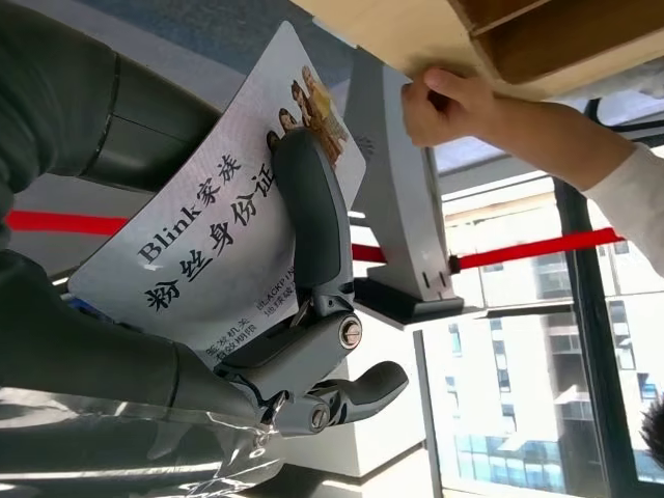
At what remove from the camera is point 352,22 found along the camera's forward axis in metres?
0.366

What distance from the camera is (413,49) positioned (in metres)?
0.411

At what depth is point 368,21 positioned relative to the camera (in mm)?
367

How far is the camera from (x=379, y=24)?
0.373m

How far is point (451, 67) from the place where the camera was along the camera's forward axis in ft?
1.467

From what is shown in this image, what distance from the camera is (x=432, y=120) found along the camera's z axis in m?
0.462

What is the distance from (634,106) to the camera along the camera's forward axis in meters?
0.934

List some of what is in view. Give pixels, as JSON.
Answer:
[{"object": "ID card", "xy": [214, 223]}]
